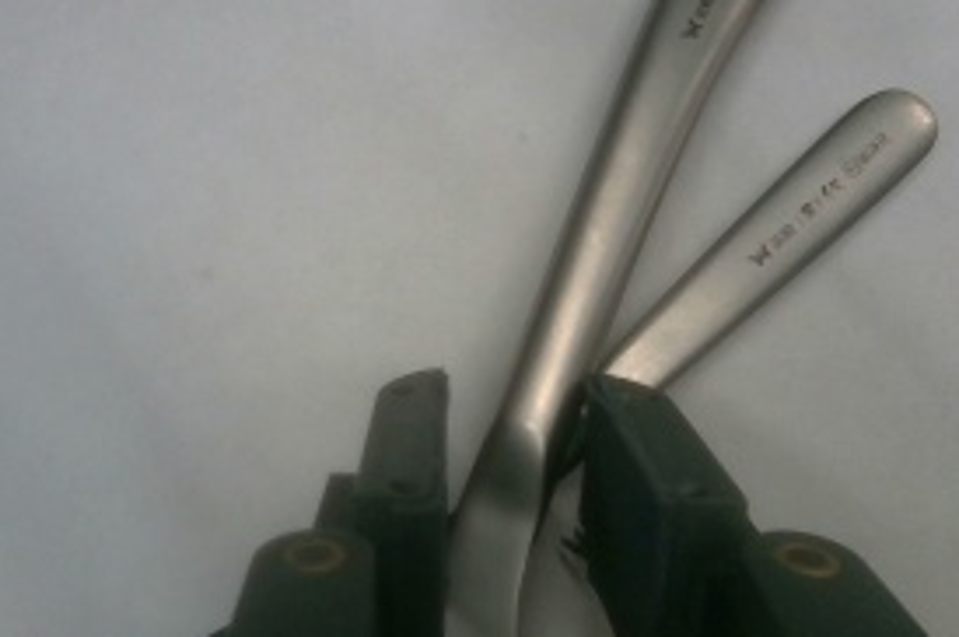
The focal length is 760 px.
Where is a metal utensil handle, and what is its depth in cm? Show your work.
Position in the image: (876, 145)
Edges: (743, 215), (800, 272)
Span in pixels = √((800 − 743)² + (272 − 215)²) = 81 px
Actual span ≈ 1.2 cm
Depth = focal length × actual span ÷ span in pixels = 760 × 1.2 ÷ 81 = 11.3 cm
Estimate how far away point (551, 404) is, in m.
0.100
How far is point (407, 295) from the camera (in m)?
0.122
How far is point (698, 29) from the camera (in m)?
0.123
